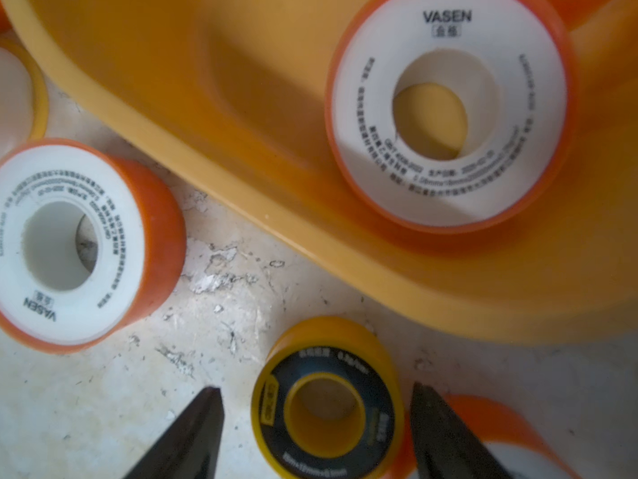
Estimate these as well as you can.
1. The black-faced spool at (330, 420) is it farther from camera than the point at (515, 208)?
Yes
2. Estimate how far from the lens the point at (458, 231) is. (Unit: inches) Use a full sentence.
The point at (458, 231) lies at roughly 4 inches from the camera.
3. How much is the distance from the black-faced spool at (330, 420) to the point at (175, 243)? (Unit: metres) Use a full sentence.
The vector from the black-faced spool at (330, 420) to the point at (175, 243) has a length of 0.09 metres.
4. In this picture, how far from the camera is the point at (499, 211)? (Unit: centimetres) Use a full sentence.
The camera is separated from the point at (499, 211) by 9 centimetres.
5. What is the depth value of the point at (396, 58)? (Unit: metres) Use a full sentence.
The depth of the point at (396, 58) is 0.09 metres.
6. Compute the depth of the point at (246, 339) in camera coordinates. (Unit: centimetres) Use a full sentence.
The point at (246, 339) is at a depth of 12 centimetres.
